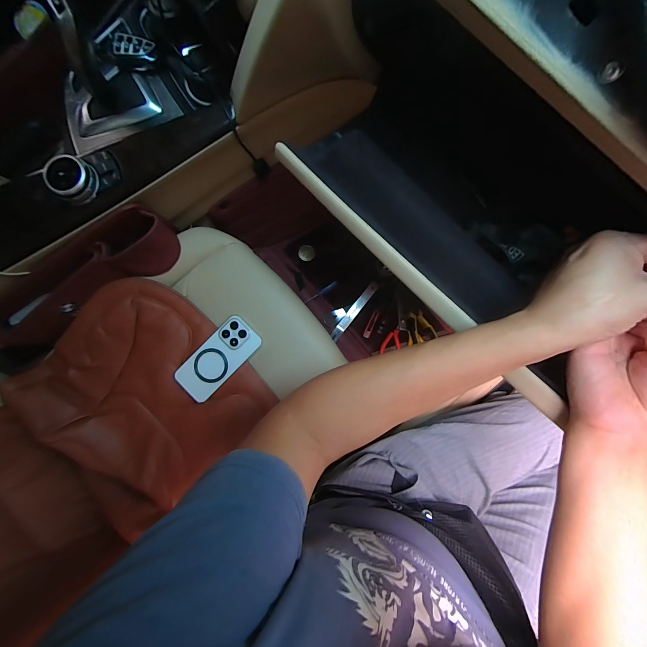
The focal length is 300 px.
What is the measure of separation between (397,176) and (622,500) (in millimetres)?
369

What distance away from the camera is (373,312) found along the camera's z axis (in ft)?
2.344

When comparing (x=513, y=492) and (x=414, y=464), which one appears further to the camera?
(x=513, y=492)

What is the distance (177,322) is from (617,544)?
2.002 ft

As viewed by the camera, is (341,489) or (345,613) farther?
(341,489)

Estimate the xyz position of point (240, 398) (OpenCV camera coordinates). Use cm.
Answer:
(-14.4, 12.9, 51.0)

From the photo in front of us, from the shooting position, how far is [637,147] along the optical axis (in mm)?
175

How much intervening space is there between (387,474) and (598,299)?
0.387 m

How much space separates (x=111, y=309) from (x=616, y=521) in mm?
694

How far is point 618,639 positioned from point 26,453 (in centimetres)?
77.5

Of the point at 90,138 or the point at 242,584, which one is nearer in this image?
the point at 242,584

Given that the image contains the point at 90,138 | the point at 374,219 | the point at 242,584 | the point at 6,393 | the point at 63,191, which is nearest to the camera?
the point at 242,584

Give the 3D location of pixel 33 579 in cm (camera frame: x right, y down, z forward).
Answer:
(-43.3, 38.1, 44.0)

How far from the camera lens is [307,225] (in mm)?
701

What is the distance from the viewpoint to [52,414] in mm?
526

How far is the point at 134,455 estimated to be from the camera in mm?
544

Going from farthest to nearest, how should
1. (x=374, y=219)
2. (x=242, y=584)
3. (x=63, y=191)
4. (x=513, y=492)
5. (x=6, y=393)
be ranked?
(x=513, y=492) > (x=6, y=393) > (x=63, y=191) > (x=374, y=219) > (x=242, y=584)

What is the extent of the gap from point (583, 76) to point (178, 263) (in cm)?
54.3

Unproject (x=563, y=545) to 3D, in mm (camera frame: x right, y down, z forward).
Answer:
(228, 211, 281)

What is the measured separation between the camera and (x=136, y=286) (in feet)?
1.670

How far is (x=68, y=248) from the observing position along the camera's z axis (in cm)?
42.6

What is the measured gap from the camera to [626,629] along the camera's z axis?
9.57 inches

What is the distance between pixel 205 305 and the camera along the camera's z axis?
20.47 inches
